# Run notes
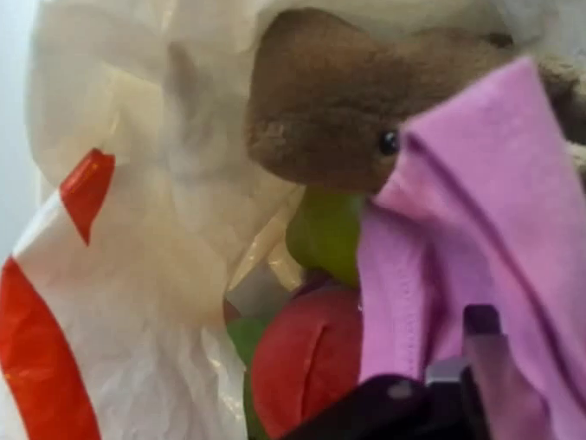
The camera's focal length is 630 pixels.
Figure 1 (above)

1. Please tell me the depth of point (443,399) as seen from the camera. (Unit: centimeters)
12.0
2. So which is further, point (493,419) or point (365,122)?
point (365,122)
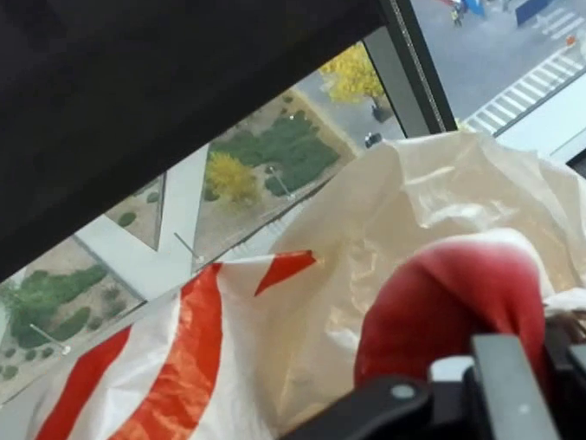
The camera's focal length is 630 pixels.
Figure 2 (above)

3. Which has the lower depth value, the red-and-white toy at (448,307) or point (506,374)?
point (506,374)
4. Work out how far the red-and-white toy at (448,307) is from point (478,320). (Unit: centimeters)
0.8
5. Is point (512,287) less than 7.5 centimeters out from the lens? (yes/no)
No.
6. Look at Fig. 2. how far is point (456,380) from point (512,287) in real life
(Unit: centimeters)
2.7
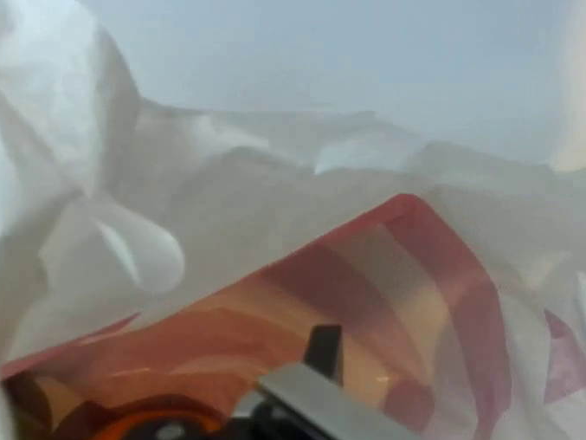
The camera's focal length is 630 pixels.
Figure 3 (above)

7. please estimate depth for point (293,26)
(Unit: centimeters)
21.3
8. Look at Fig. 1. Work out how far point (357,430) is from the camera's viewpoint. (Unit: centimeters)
10.1
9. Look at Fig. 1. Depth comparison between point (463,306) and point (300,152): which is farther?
point (300,152)
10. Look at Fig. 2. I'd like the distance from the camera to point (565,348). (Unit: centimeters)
13.3
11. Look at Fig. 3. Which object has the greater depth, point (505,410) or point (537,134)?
point (505,410)
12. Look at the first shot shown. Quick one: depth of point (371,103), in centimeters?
18.1
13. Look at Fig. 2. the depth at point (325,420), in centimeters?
10.6
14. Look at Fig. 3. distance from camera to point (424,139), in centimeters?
23.4
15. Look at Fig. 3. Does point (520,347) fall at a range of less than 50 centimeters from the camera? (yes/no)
Yes.
